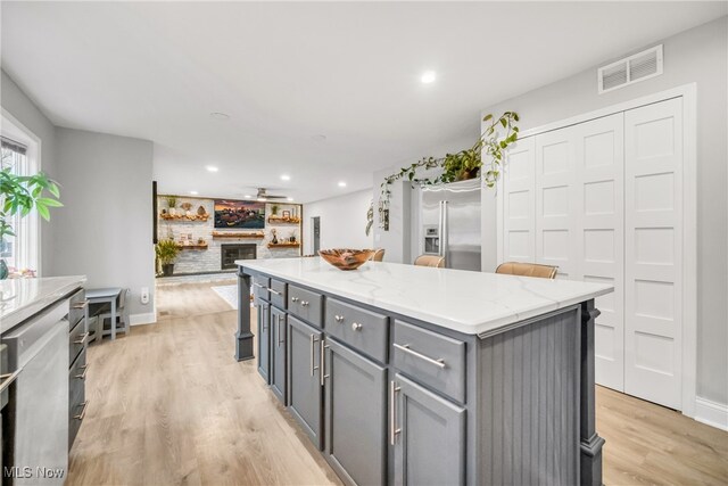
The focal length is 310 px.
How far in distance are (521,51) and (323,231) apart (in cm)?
833

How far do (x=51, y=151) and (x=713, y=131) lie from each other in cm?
578

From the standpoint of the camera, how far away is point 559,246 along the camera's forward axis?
259 cm

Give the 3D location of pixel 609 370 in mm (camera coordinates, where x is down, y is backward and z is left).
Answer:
(957, -2336, -1842)

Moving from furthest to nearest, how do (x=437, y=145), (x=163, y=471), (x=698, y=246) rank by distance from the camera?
(x=437, y=145) > (x=698, y=246) > (x=163, y=471)

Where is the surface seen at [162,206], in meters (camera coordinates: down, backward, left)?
(-1.05, -9.01, 5.85)

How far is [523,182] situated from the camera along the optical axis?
2803 mm

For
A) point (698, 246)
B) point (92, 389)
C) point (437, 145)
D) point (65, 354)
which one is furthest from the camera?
point (437, 145)

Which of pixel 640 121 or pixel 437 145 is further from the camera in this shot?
pixel 437 145

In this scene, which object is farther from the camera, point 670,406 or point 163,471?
point 670,406

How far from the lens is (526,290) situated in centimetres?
126

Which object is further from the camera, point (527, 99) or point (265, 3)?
point (527, 99)

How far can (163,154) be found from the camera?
15.3 ft

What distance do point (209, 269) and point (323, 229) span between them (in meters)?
3.72

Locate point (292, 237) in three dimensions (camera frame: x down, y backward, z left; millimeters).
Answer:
(-207, -11297, 2584)

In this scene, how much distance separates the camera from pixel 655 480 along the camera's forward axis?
1447 millimetres

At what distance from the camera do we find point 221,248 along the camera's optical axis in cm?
984

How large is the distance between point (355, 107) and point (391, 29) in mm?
1188

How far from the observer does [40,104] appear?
2.93 m

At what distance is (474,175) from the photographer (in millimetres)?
3549

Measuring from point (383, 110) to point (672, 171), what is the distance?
2301mm

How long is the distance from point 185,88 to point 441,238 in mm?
2975

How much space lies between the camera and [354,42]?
204 cm
